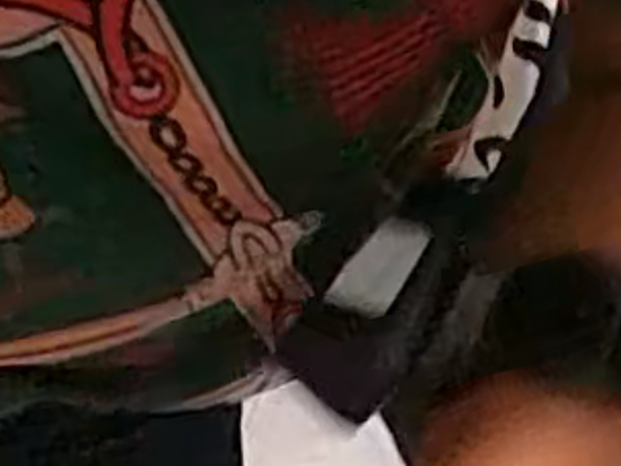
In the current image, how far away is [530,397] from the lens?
29.1 cm

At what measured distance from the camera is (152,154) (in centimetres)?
26.5

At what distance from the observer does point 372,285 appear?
316mm

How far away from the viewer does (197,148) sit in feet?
0.863

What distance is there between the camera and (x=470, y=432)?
292 mm

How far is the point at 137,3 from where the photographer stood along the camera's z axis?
251 millimetres

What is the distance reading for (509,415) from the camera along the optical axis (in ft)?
0.952

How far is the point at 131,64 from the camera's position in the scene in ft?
0.830
